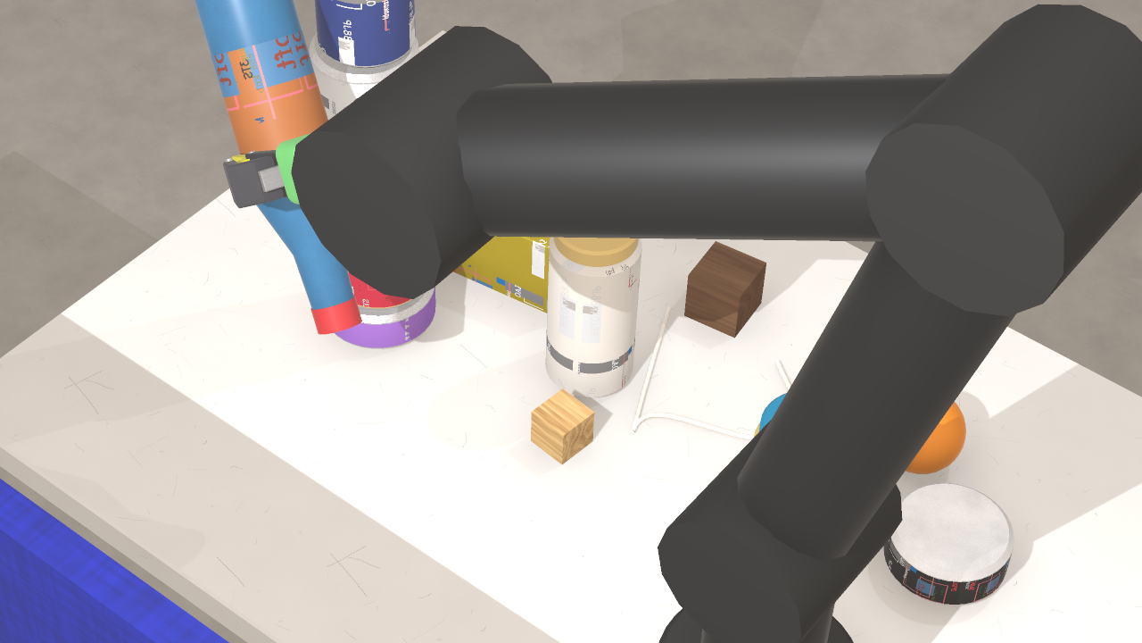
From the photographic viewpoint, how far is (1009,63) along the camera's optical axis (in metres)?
0.950

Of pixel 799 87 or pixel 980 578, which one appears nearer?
pixel 799 87

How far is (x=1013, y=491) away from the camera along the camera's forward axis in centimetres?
151.6

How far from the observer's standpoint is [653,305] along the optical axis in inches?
64.33

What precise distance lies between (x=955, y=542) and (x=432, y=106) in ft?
1.824

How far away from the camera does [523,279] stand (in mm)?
1613

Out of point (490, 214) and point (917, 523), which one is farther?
point (917, 523)

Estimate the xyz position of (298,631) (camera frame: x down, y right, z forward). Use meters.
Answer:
(0.206, -0.181, 1.413)

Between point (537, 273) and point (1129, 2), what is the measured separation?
182.7cm

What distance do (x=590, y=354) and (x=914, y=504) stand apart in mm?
253

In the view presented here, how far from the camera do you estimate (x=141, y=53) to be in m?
3.005

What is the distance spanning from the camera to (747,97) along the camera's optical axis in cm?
101.0

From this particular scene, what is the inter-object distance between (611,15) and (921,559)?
1784 millimetres

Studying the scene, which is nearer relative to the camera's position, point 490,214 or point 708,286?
point 490,214

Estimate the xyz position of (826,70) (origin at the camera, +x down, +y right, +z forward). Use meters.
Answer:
(-0.357, 0.363, 3.024)

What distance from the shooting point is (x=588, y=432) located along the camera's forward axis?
1.524 meters

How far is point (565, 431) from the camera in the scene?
1500 mm
